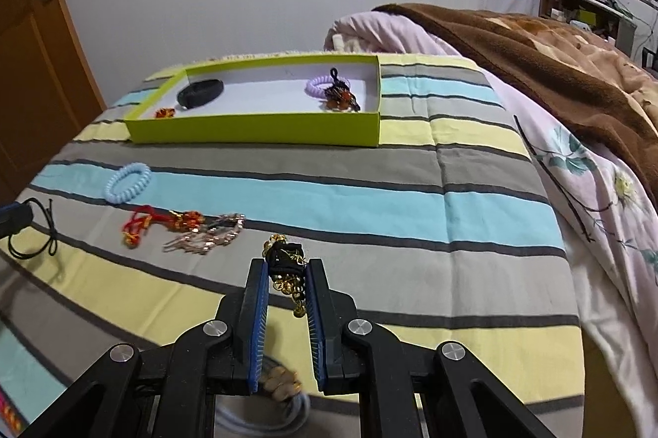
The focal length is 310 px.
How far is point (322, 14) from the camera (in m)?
1.22
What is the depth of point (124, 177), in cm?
28.4
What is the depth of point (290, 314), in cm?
15.9
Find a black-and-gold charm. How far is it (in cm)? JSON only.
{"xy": [284, 264], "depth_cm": 11.6}
